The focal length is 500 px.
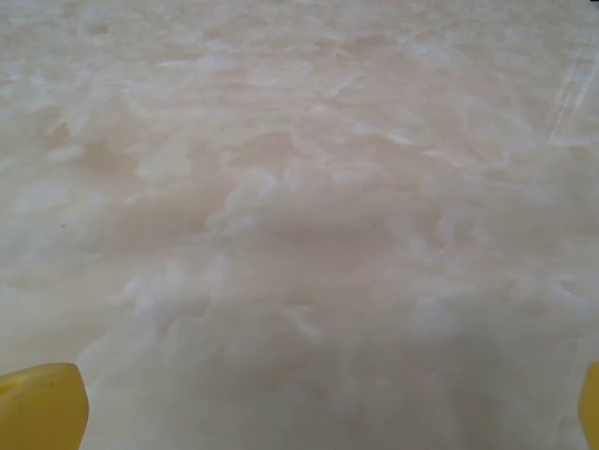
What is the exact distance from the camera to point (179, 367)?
0.619ft

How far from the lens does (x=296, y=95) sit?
29.6 centimetres

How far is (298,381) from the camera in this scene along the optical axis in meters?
0.18

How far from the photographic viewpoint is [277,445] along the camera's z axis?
0.17m

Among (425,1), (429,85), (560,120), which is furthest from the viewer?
(425,1)

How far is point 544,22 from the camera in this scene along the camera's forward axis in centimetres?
35.0

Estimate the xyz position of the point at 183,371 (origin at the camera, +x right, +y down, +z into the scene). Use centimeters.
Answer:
(-4.2, 5.3, 18.8)

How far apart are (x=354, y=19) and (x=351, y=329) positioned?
0.813 ft

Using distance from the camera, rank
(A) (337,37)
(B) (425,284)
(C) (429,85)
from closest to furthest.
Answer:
(B) (425,284)
(C) (429,85)
(A) (337,37)

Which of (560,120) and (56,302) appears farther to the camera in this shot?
(560,120)

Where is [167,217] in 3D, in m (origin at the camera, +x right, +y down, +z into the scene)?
(-0.060, -0.003, 0.236)

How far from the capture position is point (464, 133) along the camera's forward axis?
269mm

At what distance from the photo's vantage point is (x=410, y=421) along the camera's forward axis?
0.565ft

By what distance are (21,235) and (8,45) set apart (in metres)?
0.18

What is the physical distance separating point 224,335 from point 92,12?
29.0 centimetres

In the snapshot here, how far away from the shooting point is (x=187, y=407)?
179mm

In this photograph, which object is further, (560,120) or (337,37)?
(337,37)

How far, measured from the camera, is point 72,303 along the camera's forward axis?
0.21m

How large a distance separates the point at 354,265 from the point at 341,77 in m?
0.14

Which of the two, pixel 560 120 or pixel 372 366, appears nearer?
pixel 372 366

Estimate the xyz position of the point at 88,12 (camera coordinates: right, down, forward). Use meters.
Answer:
(-0.154, -0.156, 0.369)

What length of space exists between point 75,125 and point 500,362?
24.4cm
